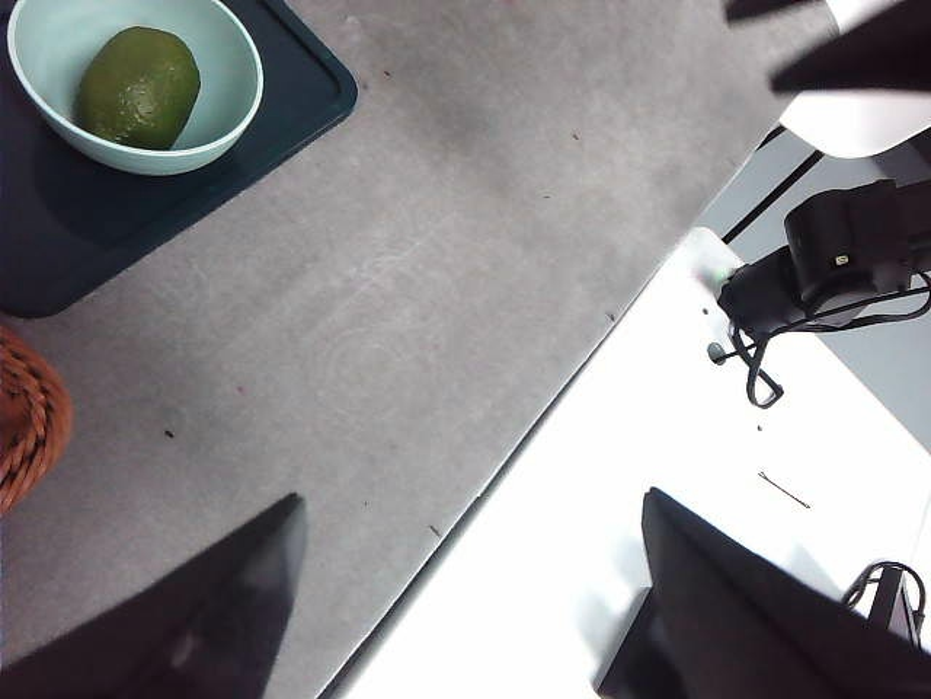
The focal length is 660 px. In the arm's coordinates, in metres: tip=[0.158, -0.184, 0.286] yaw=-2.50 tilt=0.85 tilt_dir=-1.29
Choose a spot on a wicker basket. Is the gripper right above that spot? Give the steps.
Wicker basket: at (34, 396)
Going straight down, the gripper lands at: (287, 599)
Error right in the picture: about -0.121 m
Error up in the picture: about 0.073 m
Picture right, in the arm's axes = (cos(yaw), sin(yaw)) = (cos(-2.50), sin(-2.50)) = (-0.801, -0.598)
Picture up, in the arm's axes = (-sin(yaw), cos(yaw)) = (0.598, -0.801)
Move = error right * picture right + error up * picture up = -0.121 * (-0.801, -0.598) + 0.073 * (0.598, -0.801) = (0.141, 0.014) m
New position = tip + move = (0.158, -0.184) + (0.141, 0.014) = (0.299, -0.170) m
Distance to move = sqrt(0.141^2 + 0.014^2) = 0.142 m
Lined up (within 0.02 m)? 0.142 >= 0.02, so no
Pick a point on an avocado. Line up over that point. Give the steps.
Avocado: at (140, 86)
Going straight down, the gripper lands at: (287, 599)
Error right in the picture: about -0.114 m
Error up in the picture: about 0.250 m
Picture right, in the arm's axes = (cos(yaw), sin(yaw)) = (cos(-2.50), sin(-2.50)) = (-0.801, -0.598)
Picture up, in the arm's axes = (-sin(yaw), cos(yaw)) = (0.598, -0.801)
Move = error right * picture right + error up * picture up = -0.114 * (-0.801, -0.598) + 0.250 * (0.598, -0.801) = (0.241, -0.132) m
New position = tip + move = (0.158, -0.184) + (0.241, -0.132) = (0.399, -0.316) m
Distance to move = sqrt(0.241^2 + (-0.132)^2) = 0.275 m
Lined up before moving (within 0.02 m)? 0.275 >= 0.02, so no
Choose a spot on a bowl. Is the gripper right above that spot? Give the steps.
Bowl: at (56, 37)
Going straight down, the gripper lands at: (287, 599)
Error right in the picture: about -0.161 m
Error up in the picture: about 0.275 m
Picture right, in the arm's axes = (cos(yaw), sin(yaw)) = (cos(-2.50), sin(-2.50)) = (-0.801, -0.598)
Picture up, in the arm's axes = (-sin(yaw), cos(yaw)) = (0.598, -0.801)
Move = error right * picture right + error up * picture up = -0.161 * (-0.801, -0.598) + 0.275 * (0.598, -0.801) = (0.293, -0.124) m
New position = tip + move = (0.158, -0.184) + (0.293, -0.124) = (0.451, -0.308) m
Distance to move = sqrt(0.293^2 + (-0.124)^2) = 0.318 m
Lined up (within 0.02 m)? 0.318 >= 0.02, so no
